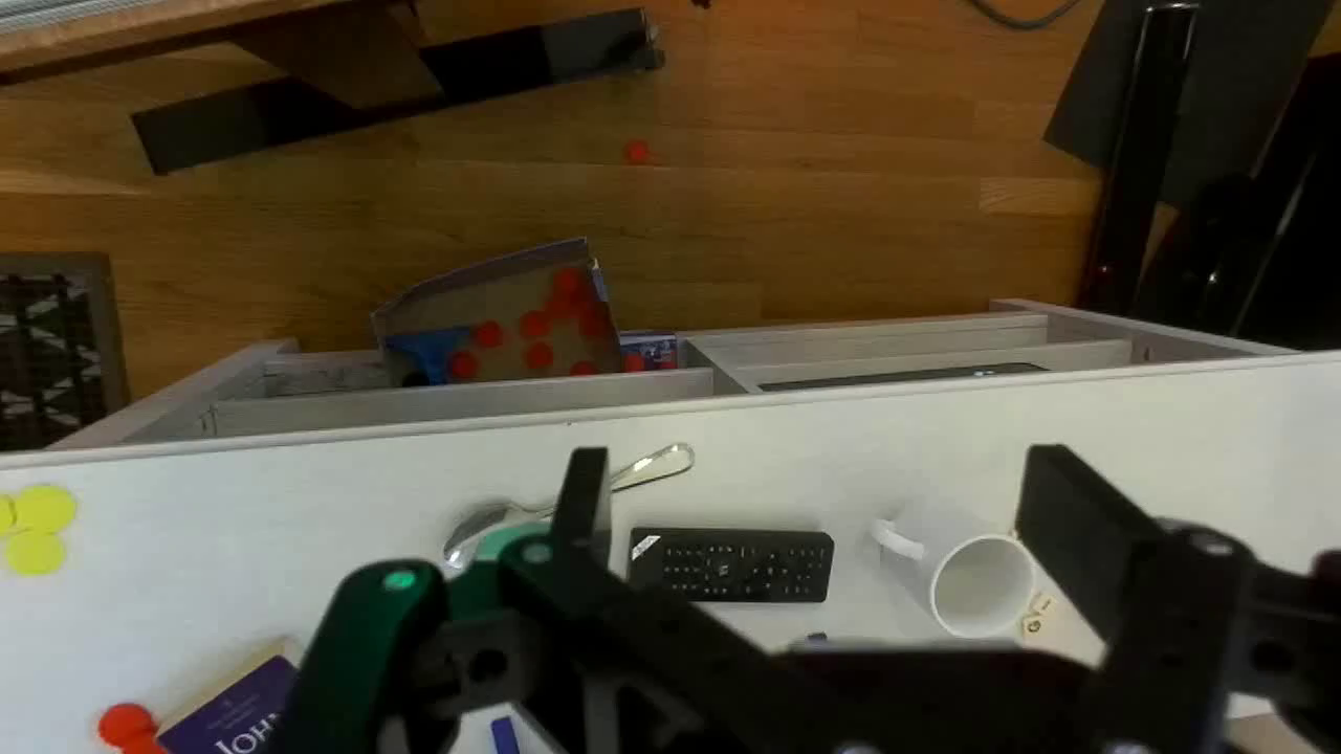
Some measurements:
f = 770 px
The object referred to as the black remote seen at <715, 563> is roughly 16 centimeters long.
